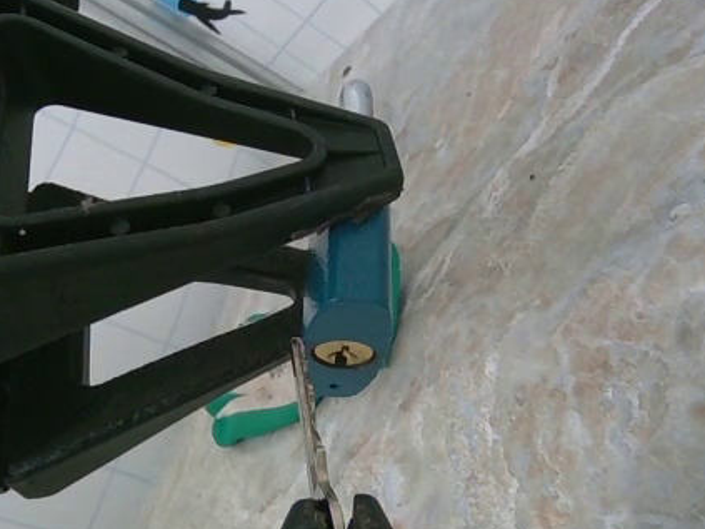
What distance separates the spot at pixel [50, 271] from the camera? 78 mm
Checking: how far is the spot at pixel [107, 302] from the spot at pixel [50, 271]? 11 mm
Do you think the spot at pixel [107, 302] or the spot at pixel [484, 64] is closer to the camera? the spot at pixel [107, 302]
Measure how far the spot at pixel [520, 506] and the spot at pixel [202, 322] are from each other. 543 mm
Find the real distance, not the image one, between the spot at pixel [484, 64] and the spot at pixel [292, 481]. 253 mm
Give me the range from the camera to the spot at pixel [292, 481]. 348 mm
